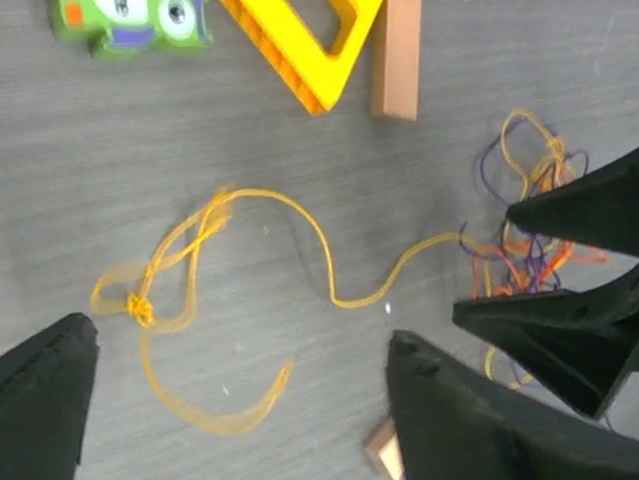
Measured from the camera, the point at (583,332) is 10.7 inches away.
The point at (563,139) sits 18.5 inches from the camera.
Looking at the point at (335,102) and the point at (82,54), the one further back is the point at (335,102).
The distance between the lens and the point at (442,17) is 15.6 inches.
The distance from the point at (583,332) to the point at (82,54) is 9.9 inches.
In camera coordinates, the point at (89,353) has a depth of 5.6 inches.
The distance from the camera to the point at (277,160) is 12.9 inches.
